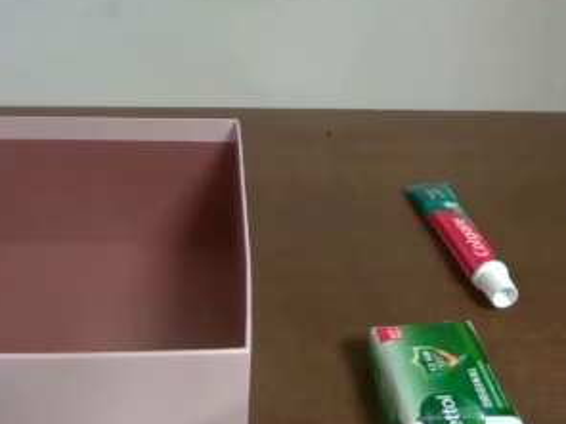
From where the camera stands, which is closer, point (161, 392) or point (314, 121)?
point (161, 392)

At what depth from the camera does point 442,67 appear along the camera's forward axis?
0.628 metres

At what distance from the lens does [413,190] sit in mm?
488

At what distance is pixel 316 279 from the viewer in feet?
1.303

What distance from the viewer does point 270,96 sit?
625mm

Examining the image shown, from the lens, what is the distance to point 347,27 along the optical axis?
0.594 m

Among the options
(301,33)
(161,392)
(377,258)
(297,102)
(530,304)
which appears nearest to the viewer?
(161,392)

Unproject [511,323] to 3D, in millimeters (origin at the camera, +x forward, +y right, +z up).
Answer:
(374, 133, -65)

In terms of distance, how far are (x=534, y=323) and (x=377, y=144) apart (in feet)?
0.793

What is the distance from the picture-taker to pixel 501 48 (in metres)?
0.624

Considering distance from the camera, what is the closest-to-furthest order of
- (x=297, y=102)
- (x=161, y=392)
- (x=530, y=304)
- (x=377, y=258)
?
(x=161, y=392) → (x=530, y=304) → (x=377, y=258) → (x=297, y=102)

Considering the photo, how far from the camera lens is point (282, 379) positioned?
327mm

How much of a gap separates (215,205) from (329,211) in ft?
0.339

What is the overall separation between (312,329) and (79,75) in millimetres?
375

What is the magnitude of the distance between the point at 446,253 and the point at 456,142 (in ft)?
0.614

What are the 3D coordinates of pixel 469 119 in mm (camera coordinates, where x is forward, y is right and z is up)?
(637, 189, 95)

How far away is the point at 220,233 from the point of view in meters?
0.412

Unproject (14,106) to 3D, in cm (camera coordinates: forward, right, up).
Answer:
(60.3, -26.9, 10.6)

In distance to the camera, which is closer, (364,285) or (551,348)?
(551,348)

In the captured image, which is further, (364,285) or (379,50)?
(379,50)

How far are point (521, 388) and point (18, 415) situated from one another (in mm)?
245

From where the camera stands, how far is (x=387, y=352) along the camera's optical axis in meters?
0.312

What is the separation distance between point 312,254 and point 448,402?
0.517ft
